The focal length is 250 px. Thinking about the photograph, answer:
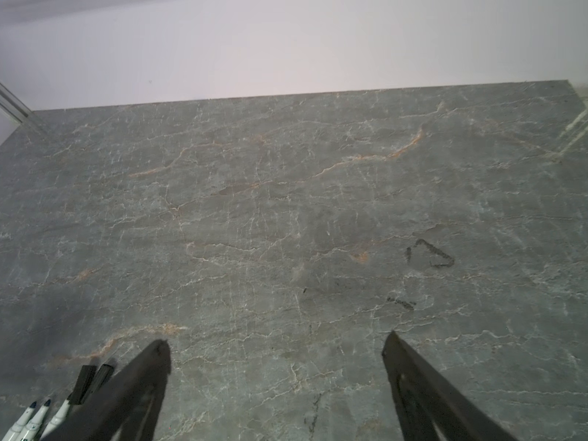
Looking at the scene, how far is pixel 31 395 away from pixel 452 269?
0.49m

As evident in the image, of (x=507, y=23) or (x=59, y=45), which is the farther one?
(x=59, y=45)

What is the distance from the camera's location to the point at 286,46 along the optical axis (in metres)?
0.40

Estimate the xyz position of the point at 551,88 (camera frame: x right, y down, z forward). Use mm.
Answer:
(386, -187, 394)

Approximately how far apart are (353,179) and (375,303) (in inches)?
6.24

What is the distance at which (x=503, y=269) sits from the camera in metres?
0.28

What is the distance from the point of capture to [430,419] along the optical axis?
7.6cm

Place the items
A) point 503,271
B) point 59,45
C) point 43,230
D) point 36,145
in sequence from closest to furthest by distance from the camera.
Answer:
point 503,271
point 43,230
point 59,45
point 36,145

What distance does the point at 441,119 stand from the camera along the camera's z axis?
15.36 inches

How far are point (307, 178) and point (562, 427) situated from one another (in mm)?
324

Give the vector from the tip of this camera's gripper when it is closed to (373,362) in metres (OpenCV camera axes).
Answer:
(0.084, 0.081, 0.155)

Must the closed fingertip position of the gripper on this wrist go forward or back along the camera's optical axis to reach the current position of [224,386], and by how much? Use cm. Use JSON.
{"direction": "forward", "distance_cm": 15.7}

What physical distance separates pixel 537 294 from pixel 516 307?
2.6cm

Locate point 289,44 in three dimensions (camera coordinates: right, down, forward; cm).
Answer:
(-0.9, -27.3, 40.1)

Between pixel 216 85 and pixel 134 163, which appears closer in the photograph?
pixel 134 163

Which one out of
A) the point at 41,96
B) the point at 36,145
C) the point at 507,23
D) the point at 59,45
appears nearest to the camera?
the point at 507,23

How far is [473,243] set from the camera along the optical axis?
0.30 m

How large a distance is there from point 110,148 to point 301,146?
377 mm

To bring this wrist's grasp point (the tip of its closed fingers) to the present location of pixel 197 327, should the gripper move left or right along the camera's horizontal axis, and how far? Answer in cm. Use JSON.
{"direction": "left", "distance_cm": 10.5}

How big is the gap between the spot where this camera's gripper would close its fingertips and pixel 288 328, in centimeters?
18.7

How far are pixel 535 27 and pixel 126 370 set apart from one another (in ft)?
1.82

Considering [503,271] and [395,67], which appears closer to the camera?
[503,271]

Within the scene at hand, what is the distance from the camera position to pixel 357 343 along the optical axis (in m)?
0.26

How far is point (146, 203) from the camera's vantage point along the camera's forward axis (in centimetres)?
37.9

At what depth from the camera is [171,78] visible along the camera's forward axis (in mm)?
470

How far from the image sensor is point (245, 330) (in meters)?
0.28

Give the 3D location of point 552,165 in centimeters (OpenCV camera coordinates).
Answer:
(32.2, -6.5, 33.1)
